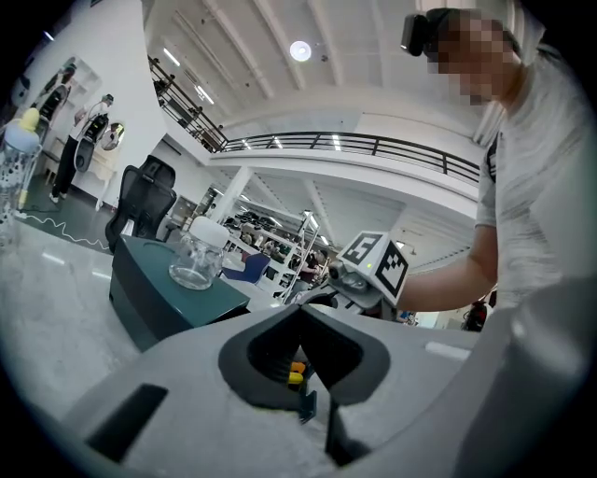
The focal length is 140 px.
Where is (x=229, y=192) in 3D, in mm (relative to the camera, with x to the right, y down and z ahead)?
(-1550, -939, 2976)

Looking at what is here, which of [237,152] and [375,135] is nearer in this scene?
[375,135]

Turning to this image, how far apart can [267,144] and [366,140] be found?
8.229ft

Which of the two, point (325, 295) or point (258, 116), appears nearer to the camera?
point (325, 295)

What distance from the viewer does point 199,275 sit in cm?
18.0

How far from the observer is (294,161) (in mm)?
2512

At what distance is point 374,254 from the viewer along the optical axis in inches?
6.15

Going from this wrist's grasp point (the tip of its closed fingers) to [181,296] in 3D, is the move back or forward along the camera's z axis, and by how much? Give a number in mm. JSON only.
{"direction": "forward", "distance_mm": 34}

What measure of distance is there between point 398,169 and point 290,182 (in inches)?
94.41

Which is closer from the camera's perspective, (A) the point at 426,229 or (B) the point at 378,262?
(B) the point at 378,262

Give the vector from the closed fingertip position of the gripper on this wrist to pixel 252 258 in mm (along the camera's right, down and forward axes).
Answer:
(-683, 307, 1910)

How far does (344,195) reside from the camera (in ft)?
9.579

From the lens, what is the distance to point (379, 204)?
8.535 feet

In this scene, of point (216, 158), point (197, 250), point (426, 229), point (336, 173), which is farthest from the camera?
point (216, 158)

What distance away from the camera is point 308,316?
93mm

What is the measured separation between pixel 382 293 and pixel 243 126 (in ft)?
22.548

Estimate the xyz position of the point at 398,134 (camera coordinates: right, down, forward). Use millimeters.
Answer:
(2103, -2065, 2202)

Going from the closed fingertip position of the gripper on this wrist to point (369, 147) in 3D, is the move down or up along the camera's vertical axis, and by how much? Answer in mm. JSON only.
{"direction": "up", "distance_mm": 1710}

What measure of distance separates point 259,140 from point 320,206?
2.599m

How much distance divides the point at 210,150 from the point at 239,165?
85.79 inches

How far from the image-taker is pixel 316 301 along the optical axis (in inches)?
8.28

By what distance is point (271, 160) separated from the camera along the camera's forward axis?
109.63 inches

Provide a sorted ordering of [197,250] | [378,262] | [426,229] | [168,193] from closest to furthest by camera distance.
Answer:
1. [378,262]
2. [197,250]
3. [168,193]
4. [426,229]

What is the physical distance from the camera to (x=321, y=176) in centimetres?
229.1

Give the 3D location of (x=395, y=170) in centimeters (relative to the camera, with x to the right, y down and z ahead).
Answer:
(140.0, -90.6, 167.5)

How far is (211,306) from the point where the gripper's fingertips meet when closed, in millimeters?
146

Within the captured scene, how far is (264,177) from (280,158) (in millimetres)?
1260
